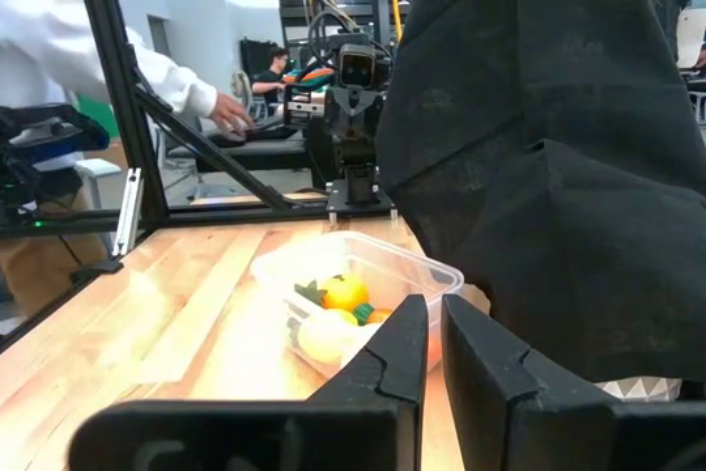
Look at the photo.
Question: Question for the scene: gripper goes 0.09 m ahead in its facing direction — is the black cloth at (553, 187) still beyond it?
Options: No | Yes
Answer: Yes

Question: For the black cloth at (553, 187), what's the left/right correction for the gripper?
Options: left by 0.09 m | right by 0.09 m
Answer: right by 0.09 m

